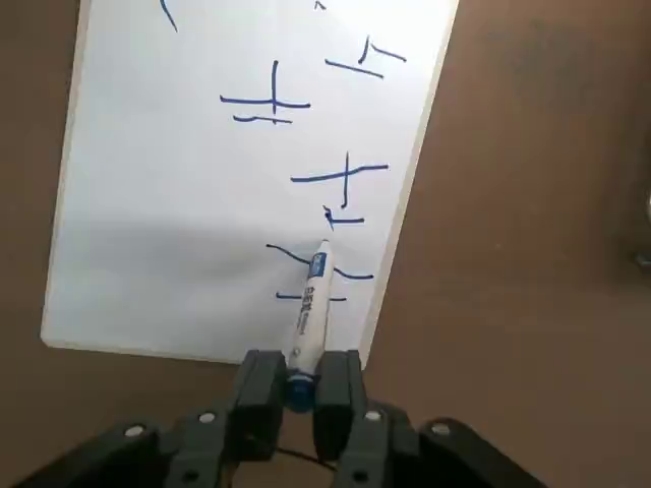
What distance separates point (x=459, y=287) from the camera? Answer in millimetres. Just the number. 315
Next, the distance between point (x=245, y=130) and point (x=214, y=262). Answer in millimetres. Just the number. 88
160mm — is point (x=410, y=90) closer than that to the camera? nope
Please tell me the depth of point (x=248, y=313) as seen from the camera. Answer in millimetres. Just the number. 275
